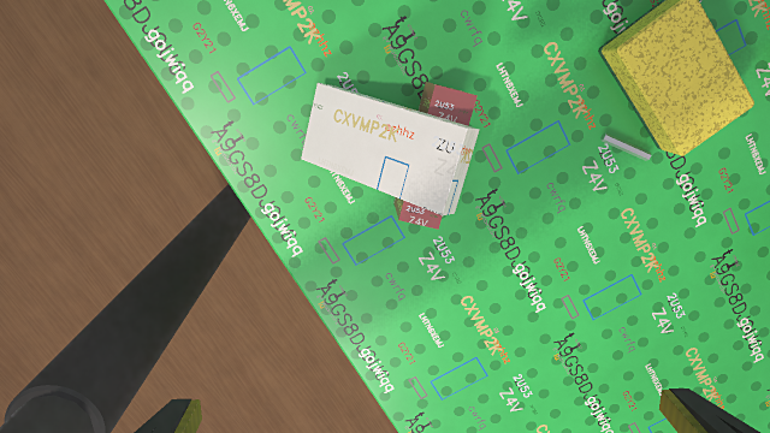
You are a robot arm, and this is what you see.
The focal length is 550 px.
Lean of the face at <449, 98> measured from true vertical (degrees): 90
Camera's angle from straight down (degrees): 16
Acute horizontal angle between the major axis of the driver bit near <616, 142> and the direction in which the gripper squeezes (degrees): 24
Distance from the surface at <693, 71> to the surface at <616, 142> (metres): 0.078
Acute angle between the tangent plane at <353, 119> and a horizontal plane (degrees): 37
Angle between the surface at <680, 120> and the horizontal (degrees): 0
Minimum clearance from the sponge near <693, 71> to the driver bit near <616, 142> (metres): 0.008
